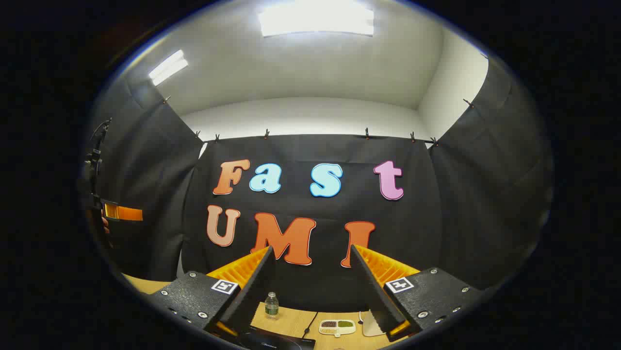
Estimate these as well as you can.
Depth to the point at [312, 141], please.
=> 42.4 inches
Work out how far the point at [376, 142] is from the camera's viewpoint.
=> 40.0 inches
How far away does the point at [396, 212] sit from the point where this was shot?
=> 29.8 inches
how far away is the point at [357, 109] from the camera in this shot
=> 87.7 inches
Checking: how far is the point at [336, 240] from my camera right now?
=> 29.0 inches
